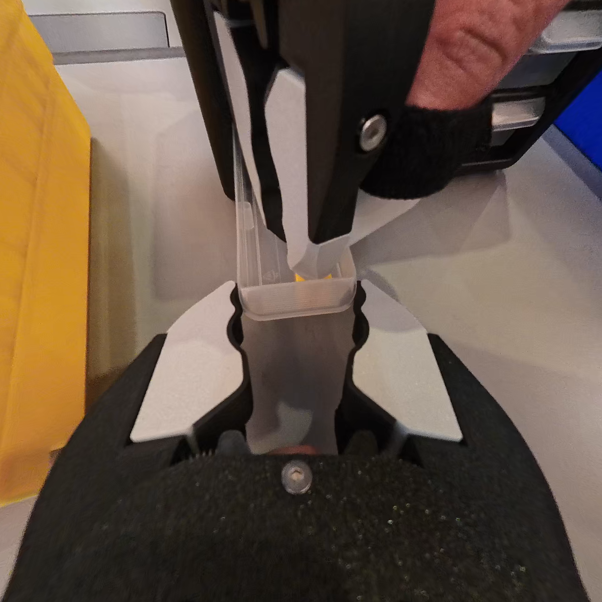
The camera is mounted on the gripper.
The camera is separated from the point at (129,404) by 7 cm.
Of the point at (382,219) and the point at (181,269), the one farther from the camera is the point at (181,269).
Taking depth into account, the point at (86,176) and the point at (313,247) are 23 cm apart.
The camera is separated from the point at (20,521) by 12 cm.
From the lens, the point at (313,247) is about 8 cm away.
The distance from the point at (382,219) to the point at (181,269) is 15 cm.
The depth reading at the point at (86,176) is 20 cm.
